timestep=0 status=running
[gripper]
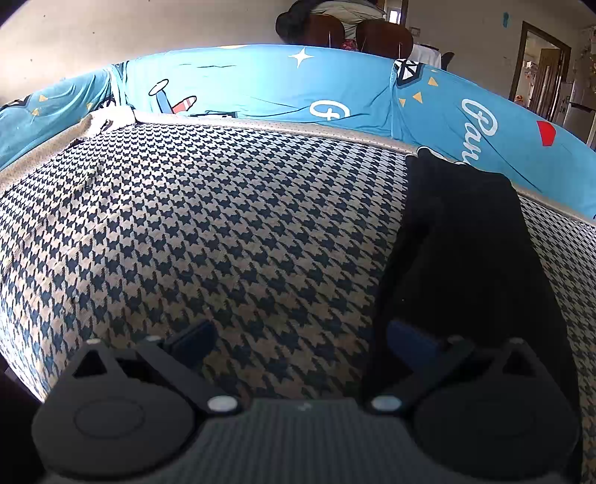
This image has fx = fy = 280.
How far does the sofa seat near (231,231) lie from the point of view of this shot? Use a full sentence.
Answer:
Looking through the camera, the sofa seat near (231,231) is about 0.261 metres away.
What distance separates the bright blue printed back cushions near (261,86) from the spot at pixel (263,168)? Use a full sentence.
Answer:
The bright blue printed back cushions near (261,86) and the spot at pixel (263,168) sit about 0.254 metres from each other.
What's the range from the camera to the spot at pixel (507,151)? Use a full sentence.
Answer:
Along the camera's viewing axis, the spot at pixel (507,151) is 0.405 metres out.
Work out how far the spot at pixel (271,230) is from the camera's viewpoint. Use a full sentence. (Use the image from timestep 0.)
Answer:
The spot at pixel (271,230) is at a depth of 0.265 metres.
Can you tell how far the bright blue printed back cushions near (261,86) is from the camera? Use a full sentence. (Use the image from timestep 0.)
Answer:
The distance from the camera to the bright blue printed back cushions near (261,86) is 0.474 metres.
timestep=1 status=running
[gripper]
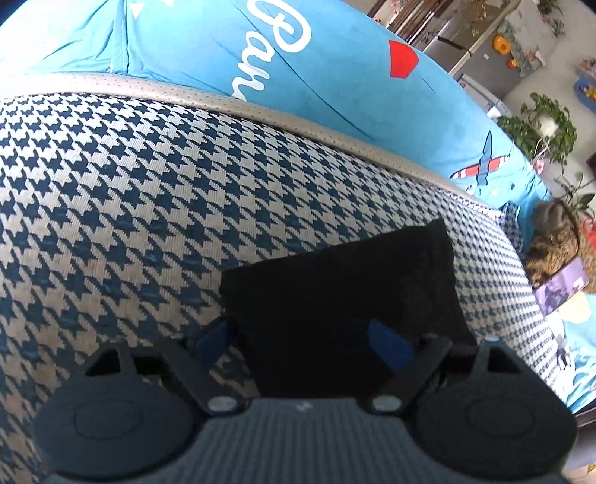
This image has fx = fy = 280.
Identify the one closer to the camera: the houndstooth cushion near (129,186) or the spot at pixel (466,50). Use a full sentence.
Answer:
In the depth comparison of the houndstooth cushion near (129,186) and the spot at pixel (466,50), the closer one is the houndstooth cushion near (129,186).
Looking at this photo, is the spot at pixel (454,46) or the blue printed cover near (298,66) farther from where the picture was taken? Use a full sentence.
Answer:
For the spot at pixel (454,46) versus the blue printed cover near (298,66), the deeper object is the spot at pixel (454,46).
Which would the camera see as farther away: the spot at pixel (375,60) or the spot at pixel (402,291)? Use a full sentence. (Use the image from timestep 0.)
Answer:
Between the spot at pixel (402,291) and the spot at pixel (375,60), the one that lies farther from the camera is the spot at pixel (375,60).
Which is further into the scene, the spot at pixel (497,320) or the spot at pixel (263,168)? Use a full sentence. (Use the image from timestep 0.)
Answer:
In terms of distance to the camera, between the spot at pixel (497,320) and the spot at pixel (263,168) the larger belongs to the spot at pixel (263,168).
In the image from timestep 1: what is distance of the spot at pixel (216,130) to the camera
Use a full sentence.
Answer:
The camera depth at the spot at pixel (216,130) is 0.232 metres.
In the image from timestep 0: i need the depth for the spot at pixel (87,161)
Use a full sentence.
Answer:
Looking through the camera, the spot at pixel (87,161) is about 0.348 metres away.
